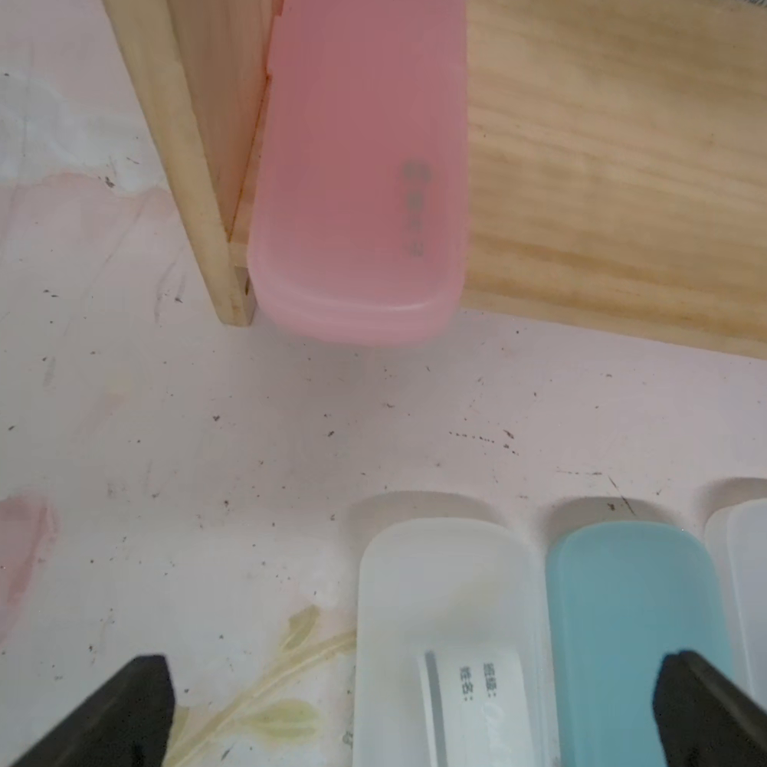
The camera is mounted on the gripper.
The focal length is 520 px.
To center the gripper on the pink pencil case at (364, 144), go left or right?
Aligning the TCP with the pink pencil case at (364, 144) requires a shift to the left.
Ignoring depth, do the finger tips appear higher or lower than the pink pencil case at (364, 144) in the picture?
The finger tips are lower in the picture.
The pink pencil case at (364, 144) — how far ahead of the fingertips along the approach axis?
Counting only the direction the gripper points, the pink pencil case at (364, 144) is ahead of the jaw tips by 14.3 centimeters.
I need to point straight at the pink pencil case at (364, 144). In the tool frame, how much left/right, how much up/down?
To center the pink pencil case at (364, 144) on the tool axis, the gripper moves 1.8 centimeters left and 7.8 centimeters up.
